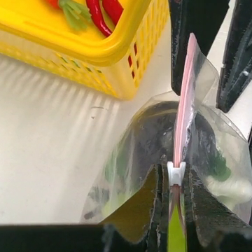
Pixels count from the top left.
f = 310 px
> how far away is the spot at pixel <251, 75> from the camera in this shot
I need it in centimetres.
Looks like 16.3 centimetres.
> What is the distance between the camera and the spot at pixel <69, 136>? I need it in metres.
Its depth is about 0.478 metres.
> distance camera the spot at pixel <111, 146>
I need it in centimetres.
Approximately 46.3 centimetres.
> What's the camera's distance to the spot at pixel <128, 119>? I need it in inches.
Looks like 18.4 inches.
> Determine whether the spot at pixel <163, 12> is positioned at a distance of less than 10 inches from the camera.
No.
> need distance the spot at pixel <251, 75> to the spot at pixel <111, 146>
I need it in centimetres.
It comes to 32.0 centimetres.
